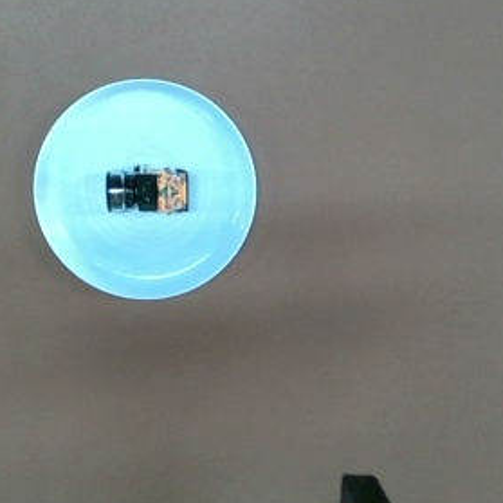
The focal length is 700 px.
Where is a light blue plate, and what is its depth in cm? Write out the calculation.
Location: (141, 121)
Edges: (35, 189), (255, 189)
Apparent span = 255 - 35 = 220 px
Actual span ≈ 18.3 cm
Depth = focal length · actual span / apparent span = 700 · 18.3 / 220 = 58.2 cm
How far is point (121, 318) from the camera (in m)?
0.622
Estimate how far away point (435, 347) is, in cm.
63.1
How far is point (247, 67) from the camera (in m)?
0.578
